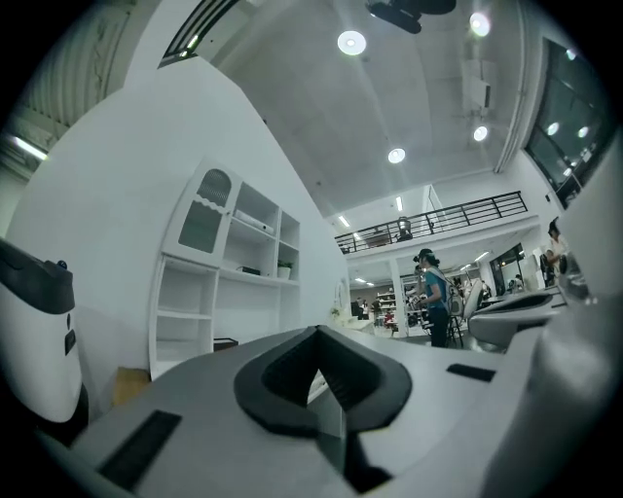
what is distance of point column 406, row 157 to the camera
3255 millimetres
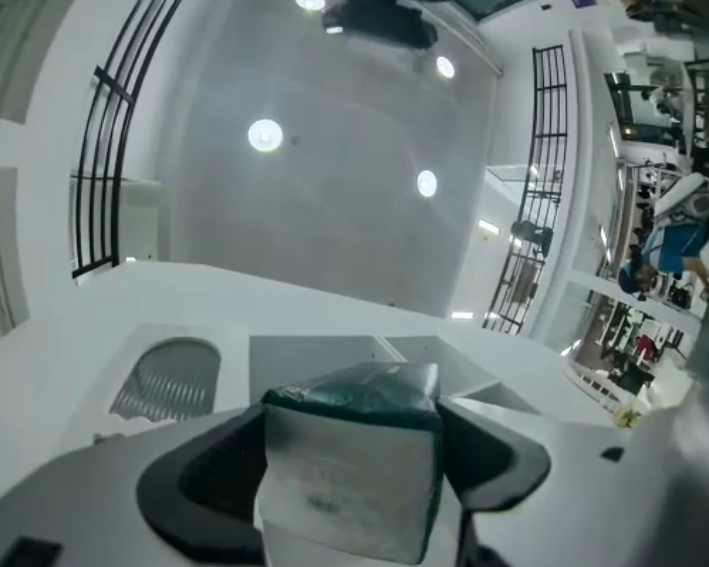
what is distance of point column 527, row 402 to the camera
445 millimetres
